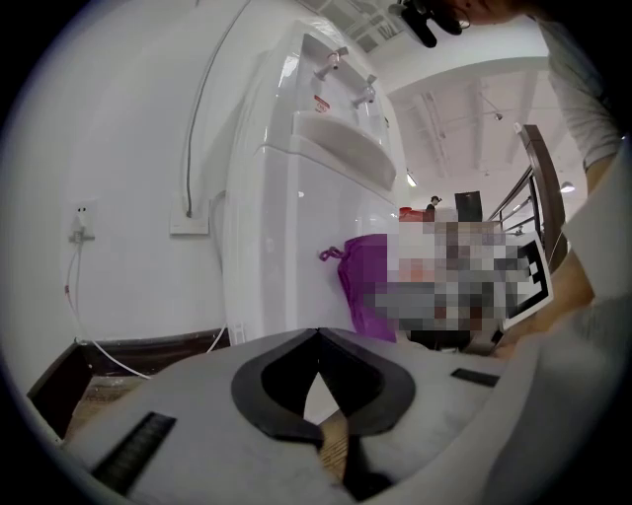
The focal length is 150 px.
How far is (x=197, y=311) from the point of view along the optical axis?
0.288 m

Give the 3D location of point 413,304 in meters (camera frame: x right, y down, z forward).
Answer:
(0.094, 0.050, 0.125)

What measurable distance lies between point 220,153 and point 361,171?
0.364 m

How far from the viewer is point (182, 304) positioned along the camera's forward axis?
0.874 feet

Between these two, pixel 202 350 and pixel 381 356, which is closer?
pixel 381 356

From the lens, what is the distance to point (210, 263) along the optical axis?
0.312 m

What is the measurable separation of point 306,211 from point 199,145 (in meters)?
0.390

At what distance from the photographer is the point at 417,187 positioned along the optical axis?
5237 mm

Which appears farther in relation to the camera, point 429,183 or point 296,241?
point 429,183

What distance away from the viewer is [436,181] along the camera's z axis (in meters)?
4.615

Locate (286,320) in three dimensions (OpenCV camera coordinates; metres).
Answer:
(-0.027, 0.063, 0.130)

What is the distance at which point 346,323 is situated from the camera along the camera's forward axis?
18.5cm

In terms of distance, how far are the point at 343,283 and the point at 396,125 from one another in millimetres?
1943

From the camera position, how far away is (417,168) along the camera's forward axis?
4262mm

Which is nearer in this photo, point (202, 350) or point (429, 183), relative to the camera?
point (202, 350)

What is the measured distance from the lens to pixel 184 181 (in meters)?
0.261

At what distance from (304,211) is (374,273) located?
9.9 cm

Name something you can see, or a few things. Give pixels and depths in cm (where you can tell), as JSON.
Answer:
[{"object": "cloth", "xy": [360, 287], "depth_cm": 16.1}, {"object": "cable", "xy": [81, 232]}]
